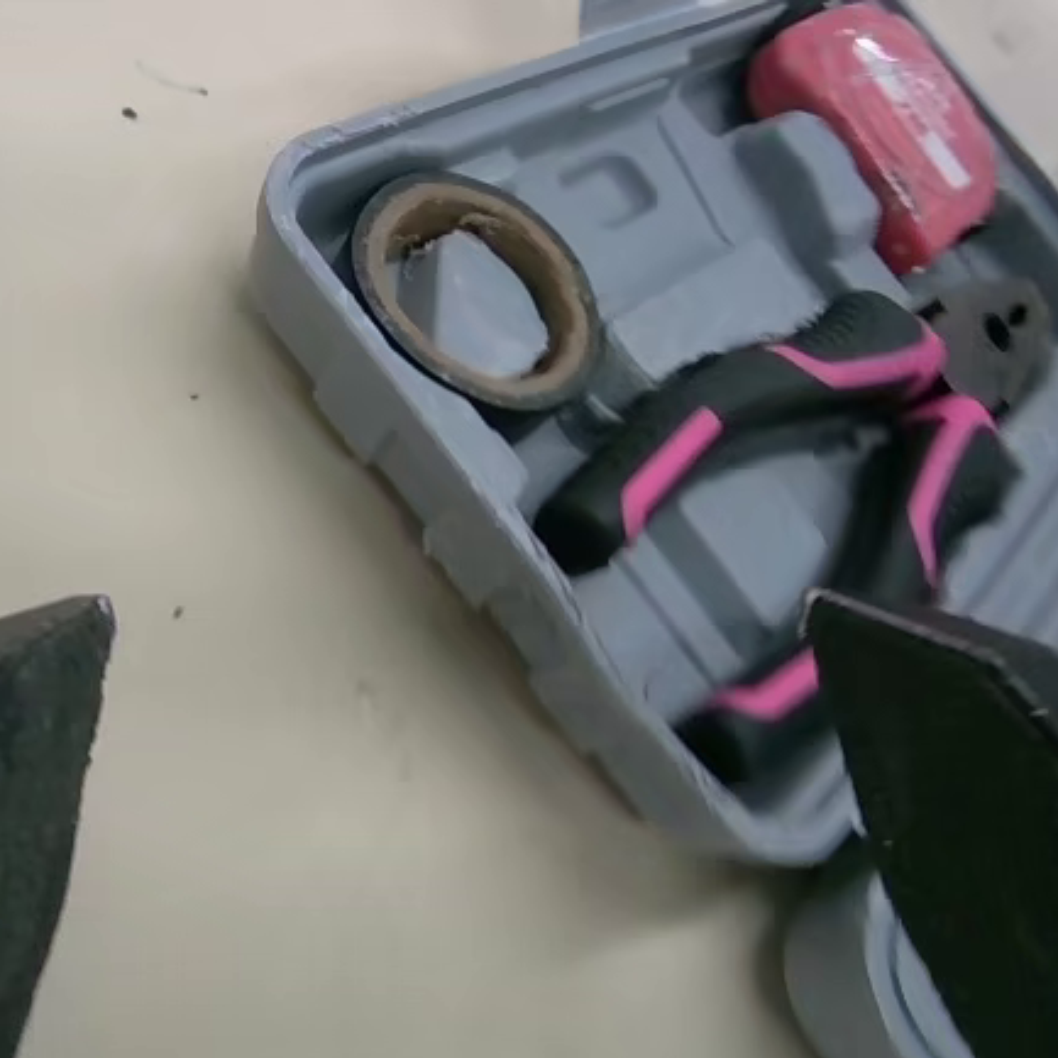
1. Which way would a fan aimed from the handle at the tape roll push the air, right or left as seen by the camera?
Left.
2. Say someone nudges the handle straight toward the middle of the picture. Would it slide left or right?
Left.
